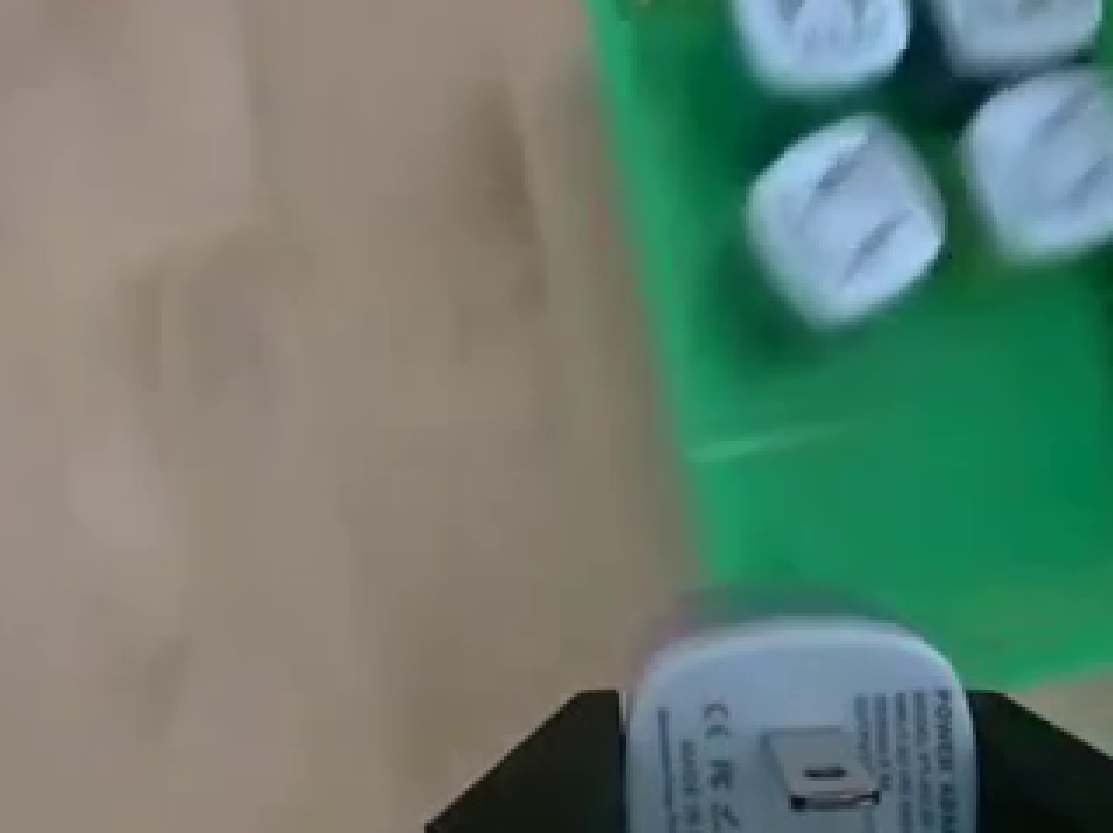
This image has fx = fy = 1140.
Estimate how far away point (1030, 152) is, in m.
0.20
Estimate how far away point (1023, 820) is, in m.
0.08
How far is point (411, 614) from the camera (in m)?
0.21
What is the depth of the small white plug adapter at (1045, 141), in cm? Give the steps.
Physical span ≈ 3.2 cm
Opposite edges: (1022, 82), (1090, 251)
Apparent span = sqrt((1090 - 1022)^2 + (251 - 82)^2) = 182 px
Depth = focal length * physical span / apparent span = 1140 * 3.2 / 182 = 20.0 cm
